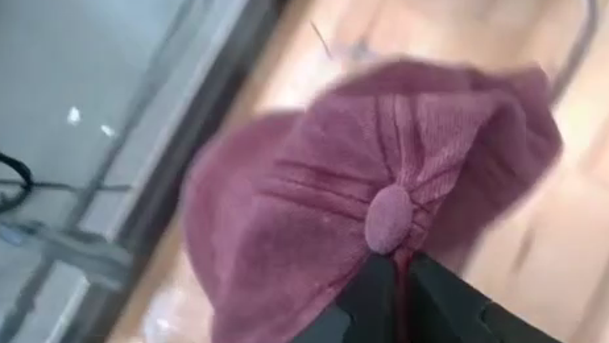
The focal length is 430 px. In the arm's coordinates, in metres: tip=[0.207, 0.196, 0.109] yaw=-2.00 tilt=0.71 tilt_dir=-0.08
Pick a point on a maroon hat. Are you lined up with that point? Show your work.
Maroon hat: at (369, 220)
Spot straight below the gripper: (449, 303)
Error right in the image ≈ -0.004 m
Error up in the image ≈ 0.010 m
Image right, in the arm's axes = (cos(yaw), sin(yaw)) = (cos(-2.00), sin(-2.00)) = (-0.416, -0.909)
Image up, in the arm's axes = (-sin(yaw), cos(yaw)) = (0.909, -0.416)
Move = error right × image right + error up × image up = -0.004 × (-0.416, -0.909) + 0.010 × (0.909, -0.416) = (0.011, -0.001) m
Target = tip + move = (0.207, 0.196) + (0.011, -0.001) = (0.218, 0.195) m
Length of the move = √(0.011² + (-0.001)²) = 0.011 m
Lined up (within 0.02 m)? 0.011 < 0.02, so yes
